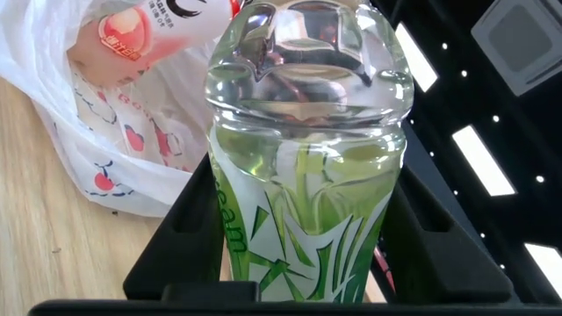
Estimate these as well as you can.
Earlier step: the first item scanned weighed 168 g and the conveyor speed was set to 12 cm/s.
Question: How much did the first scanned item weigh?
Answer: The first scanned item weighed 168 g.

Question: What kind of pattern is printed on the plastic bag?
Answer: Red cherries or fruit

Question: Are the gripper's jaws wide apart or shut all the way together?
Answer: Open, around the bottle

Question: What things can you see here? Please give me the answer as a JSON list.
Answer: ["clear bottle with a green and white label", "white plastic bag", "pink and white bottle", "wooden surface", "black gripper", "bright ceiling lights"]

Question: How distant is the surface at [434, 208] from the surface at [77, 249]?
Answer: 8.7 inches.

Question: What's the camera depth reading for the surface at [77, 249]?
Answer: 7.7 inches.

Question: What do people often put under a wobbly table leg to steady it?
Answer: A folded piece of paper

